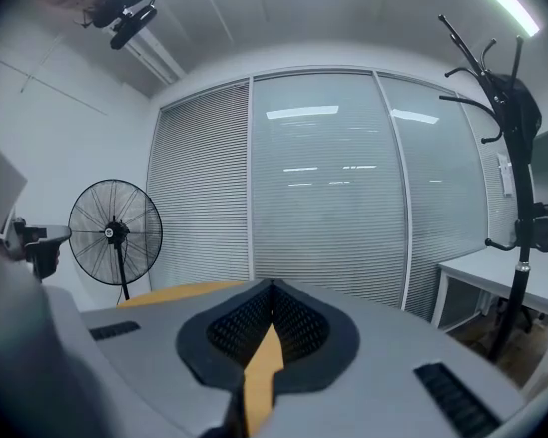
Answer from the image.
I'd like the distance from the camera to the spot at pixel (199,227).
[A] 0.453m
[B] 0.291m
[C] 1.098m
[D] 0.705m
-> C
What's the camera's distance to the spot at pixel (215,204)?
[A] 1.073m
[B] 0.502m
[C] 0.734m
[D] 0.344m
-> A
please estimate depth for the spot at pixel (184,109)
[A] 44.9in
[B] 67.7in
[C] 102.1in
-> A
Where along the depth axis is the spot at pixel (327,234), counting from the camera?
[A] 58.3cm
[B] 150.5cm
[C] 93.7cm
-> C
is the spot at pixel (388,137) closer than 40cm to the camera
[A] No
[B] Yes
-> A
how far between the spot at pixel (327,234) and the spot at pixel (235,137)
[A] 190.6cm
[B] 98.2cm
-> B
